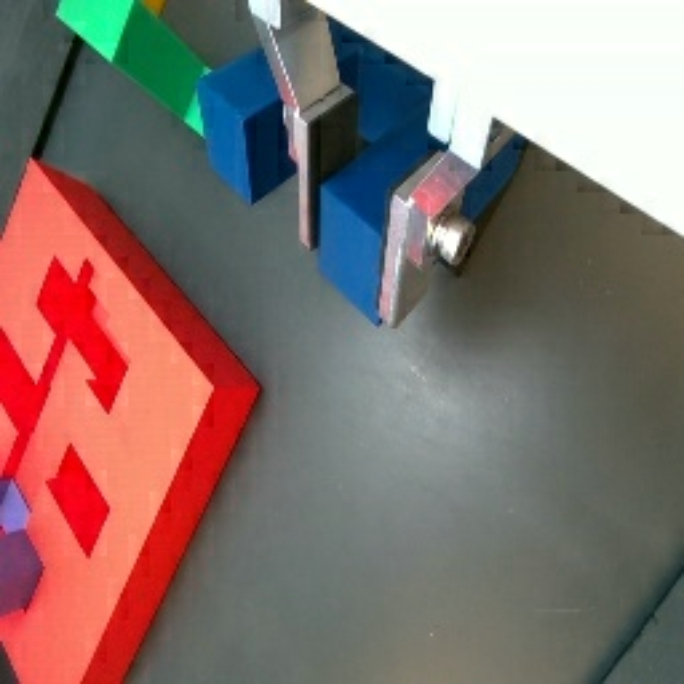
Prompt: Is point (199, 629) less than 8.4 inches away from where the picture was taken?
[1] Yes
[2] No
Response: [2] No

Prompt: How far is point (57, 239) beyond point (637, 164) as seen from the camera?
[1] 6 inches
[2] 10 inches
[3] 3 inches
Response: [2] 10 inches

Prompt: Please tell me the depth of point (586, 287) as seen from the camera.
[1] 9 inches
[2] 12 inches
Response: [1] 9 inches

Prompt: How far into the scene is point (444, 447), counting from the camera?
[1] 20 inches
[2] 10 inches
Response: [2] 10 inches

